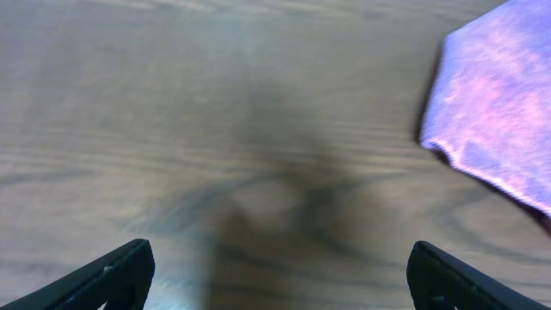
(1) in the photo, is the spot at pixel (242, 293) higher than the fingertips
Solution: No
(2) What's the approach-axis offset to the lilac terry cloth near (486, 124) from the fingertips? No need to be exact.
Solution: 151 millimetres
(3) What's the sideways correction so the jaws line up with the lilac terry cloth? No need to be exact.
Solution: Right by 177 millimetres
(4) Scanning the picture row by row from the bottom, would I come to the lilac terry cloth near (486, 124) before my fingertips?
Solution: No
